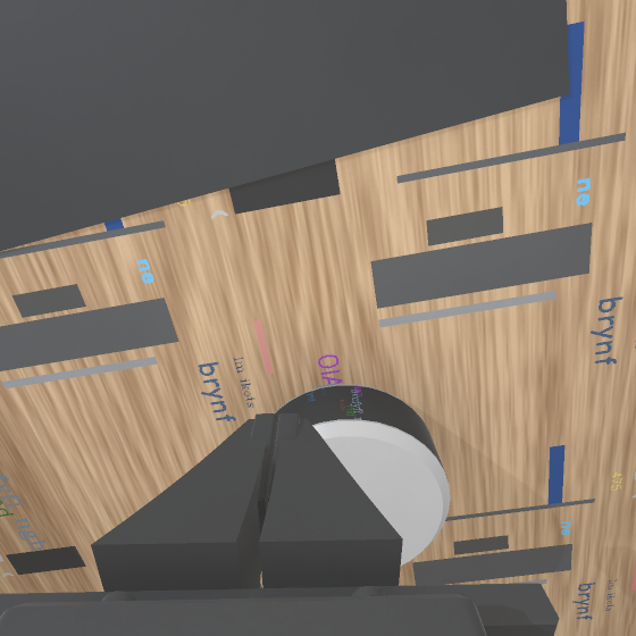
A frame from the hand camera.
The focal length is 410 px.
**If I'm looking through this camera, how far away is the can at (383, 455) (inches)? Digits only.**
6.2

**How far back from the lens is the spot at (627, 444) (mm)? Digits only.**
196

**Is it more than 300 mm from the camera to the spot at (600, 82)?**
no

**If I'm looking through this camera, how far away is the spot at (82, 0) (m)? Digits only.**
0.133

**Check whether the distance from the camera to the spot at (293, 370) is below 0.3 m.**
yes

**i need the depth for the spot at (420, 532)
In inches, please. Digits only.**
6.7

